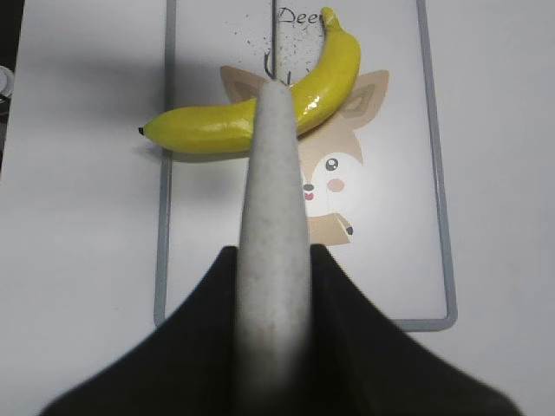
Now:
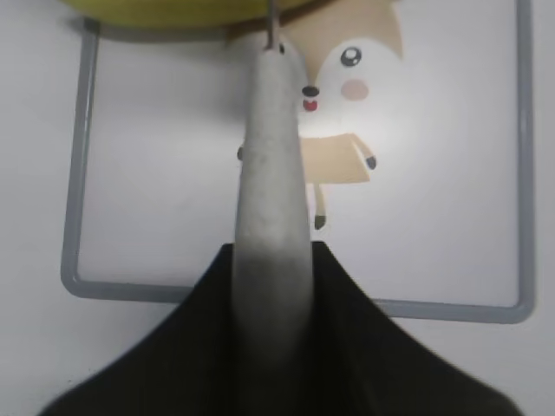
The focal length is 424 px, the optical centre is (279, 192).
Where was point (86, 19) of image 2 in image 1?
[163, 150]
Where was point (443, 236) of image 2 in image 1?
[398, 274]
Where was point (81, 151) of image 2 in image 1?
[163, 233]
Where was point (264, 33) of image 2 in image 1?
hidden
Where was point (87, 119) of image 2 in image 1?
[166, 212]
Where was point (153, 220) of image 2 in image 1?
hidden
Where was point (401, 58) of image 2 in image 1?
[362, 164]
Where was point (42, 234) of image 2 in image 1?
[138, 290]
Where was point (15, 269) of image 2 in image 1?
[120, 316]
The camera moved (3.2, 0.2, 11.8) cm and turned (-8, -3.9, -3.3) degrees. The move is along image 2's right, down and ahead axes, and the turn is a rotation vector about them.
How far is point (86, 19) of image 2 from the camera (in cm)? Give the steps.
Same point in image 1: (163, 150)
Lens distortion: small
Without the rotation = (163, 150) rotated by (8, 3.9, 3.3) degrees = (195, 84)
Disparity in x = 195 - 86 = 109 px
Pixels from centre = 195 - 279 = -84 px
Depth = (focal length × move right - pixels from centre × move ahead) / disparity = (424 × 3.2 - (-84) × 11.8) / 109 = (1356.8 - (-991.2)) / 109 = 2348 / 109 = 21.5 cm
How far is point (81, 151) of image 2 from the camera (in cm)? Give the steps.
Same point in image 1: (163, 233)
Lens distortion: small
Without the rotation = (163, 233) rotated by (8, 3.9, 3.3) degrees = (193, 168)
Disparity in x = 193 - 81 = 112 px
Pixels from centre = 193 - 279 = -86 px
Depth = (focal length × move right - pixels from centre × move ahead) / disparity = (424 × 3.2 - (-86) × 11.8) / 112 = (1356.8 - (-1014.8)) / 112 = 2371.6 / 112 = 21.2 cm
